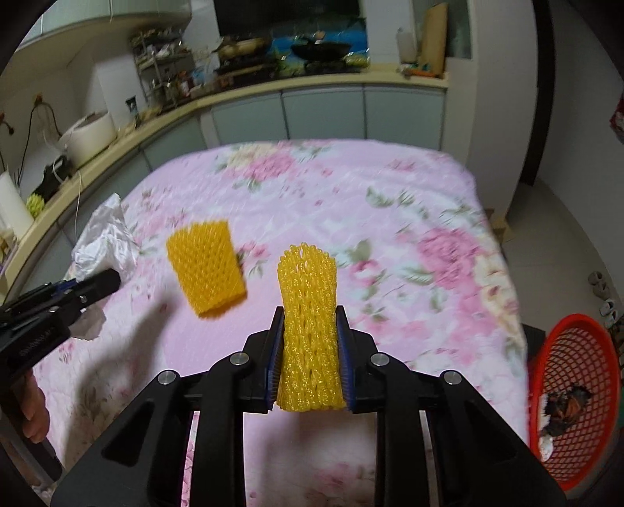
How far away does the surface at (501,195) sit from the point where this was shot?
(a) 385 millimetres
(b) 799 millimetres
(b)
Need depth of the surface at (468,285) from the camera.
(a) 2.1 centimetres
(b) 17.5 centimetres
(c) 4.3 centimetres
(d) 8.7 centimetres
(b)
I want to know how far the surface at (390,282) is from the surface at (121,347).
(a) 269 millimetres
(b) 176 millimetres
(a)
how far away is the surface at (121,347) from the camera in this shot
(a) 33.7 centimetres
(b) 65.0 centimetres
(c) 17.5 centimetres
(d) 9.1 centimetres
(c)
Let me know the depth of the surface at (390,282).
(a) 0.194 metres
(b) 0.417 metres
(a)
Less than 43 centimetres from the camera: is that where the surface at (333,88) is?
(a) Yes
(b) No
(b)
